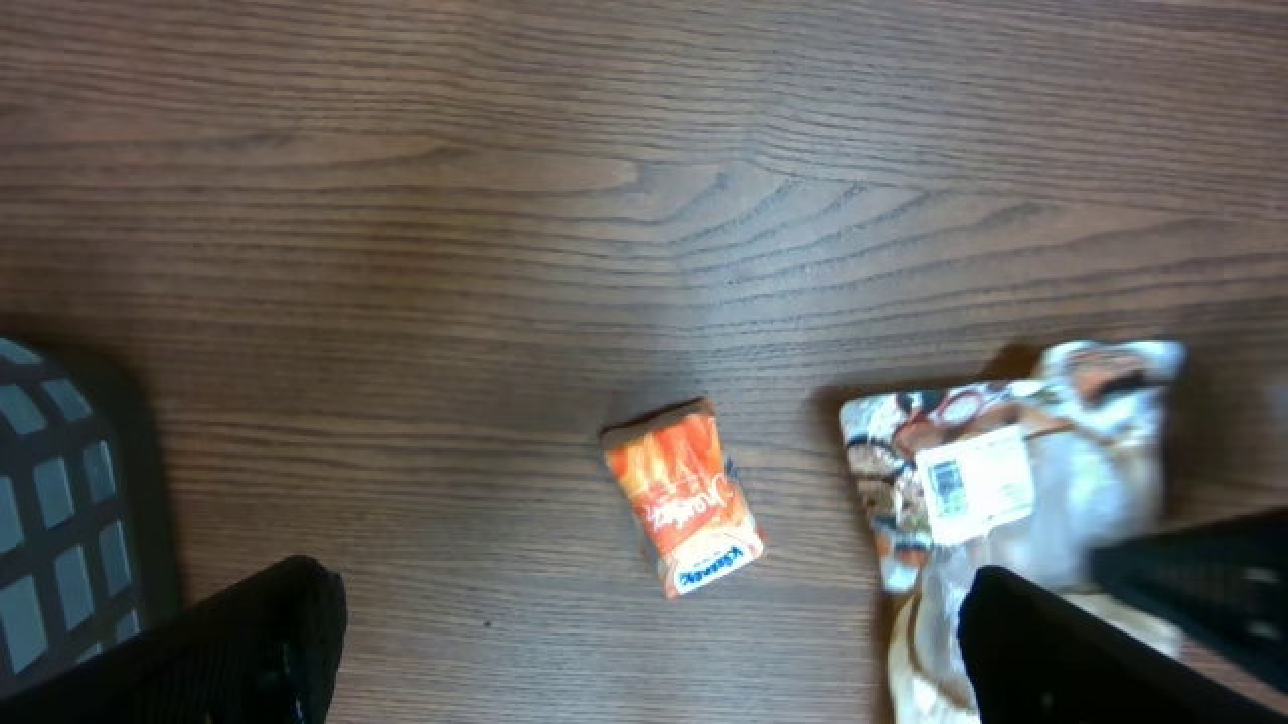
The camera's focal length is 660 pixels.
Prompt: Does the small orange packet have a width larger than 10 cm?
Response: No.

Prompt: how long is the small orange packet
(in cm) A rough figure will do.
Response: around 8 cm

